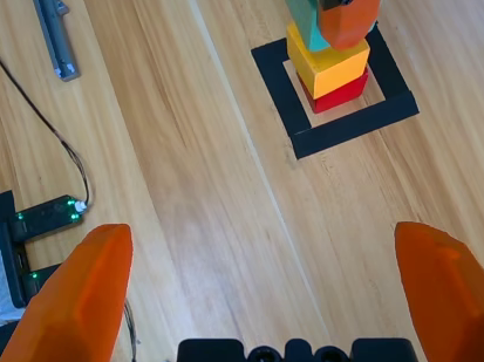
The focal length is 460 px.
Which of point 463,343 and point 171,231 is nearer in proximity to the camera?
point 463,343

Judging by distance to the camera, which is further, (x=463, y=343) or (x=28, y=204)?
(x=28, y=204)

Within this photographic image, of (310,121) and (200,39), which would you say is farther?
(200,39)

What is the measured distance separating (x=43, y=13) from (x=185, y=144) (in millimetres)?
170

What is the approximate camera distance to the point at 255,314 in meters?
0.339

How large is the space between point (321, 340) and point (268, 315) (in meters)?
0.043

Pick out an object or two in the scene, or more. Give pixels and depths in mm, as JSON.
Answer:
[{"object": "green cube", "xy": [304, 18], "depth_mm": 254}, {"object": "rectangular block", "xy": [341, 95], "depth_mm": 347}, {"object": "yellow cube", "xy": [329, 67], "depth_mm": 294}]

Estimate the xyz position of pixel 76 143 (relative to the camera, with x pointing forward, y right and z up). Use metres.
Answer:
(0.386, -0.137, 0.031)

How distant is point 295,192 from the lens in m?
0.357

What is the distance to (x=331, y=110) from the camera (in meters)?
0.369

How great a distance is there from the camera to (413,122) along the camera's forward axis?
36.0cm

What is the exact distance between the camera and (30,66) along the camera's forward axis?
1.334ft

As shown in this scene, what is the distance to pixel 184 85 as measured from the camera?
0.388 metres

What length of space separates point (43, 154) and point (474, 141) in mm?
345

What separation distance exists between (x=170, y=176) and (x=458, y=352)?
0.293 metres

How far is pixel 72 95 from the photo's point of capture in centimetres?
39.6

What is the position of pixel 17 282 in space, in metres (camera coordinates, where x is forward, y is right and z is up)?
(0.344, -0.171, -0.078)

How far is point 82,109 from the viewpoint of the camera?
1.287 feet
